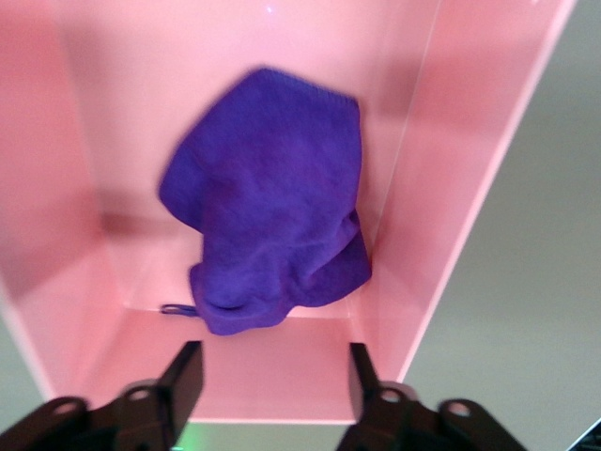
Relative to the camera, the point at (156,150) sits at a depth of 10.0 inches.
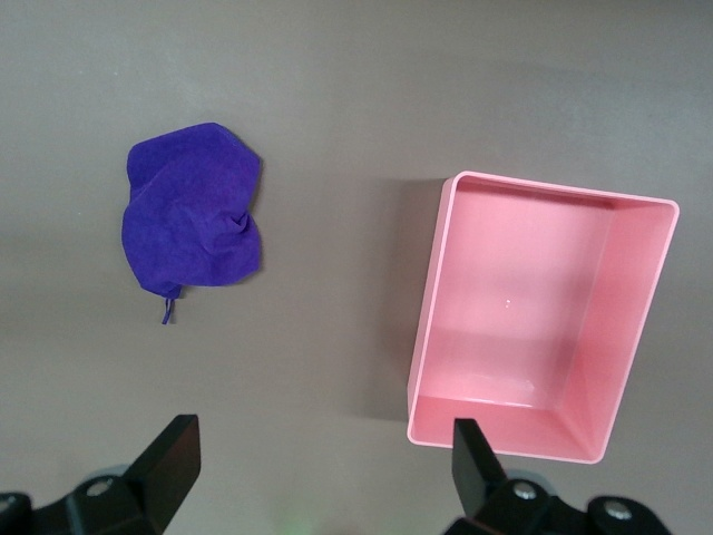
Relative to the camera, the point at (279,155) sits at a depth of 20.9 inches.
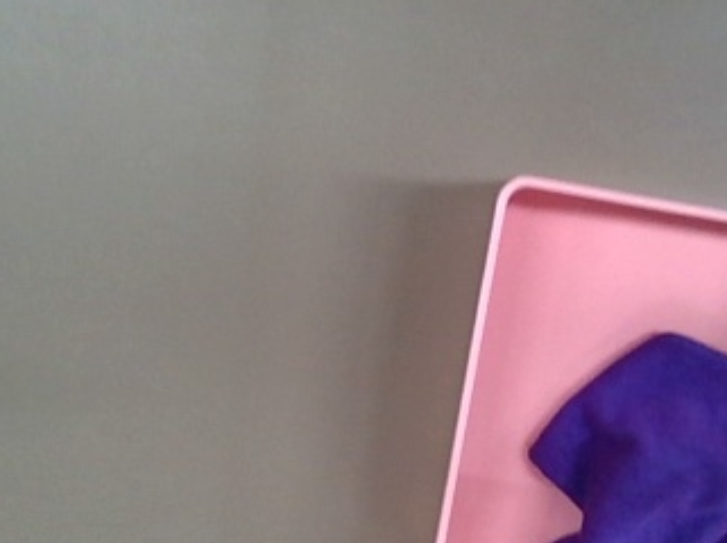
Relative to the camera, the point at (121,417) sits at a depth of 22.7 inches.
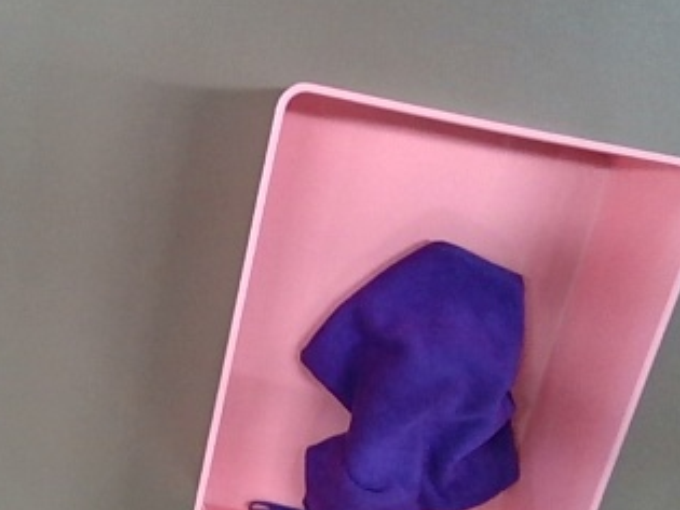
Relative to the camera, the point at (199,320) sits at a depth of 22.0 inches.
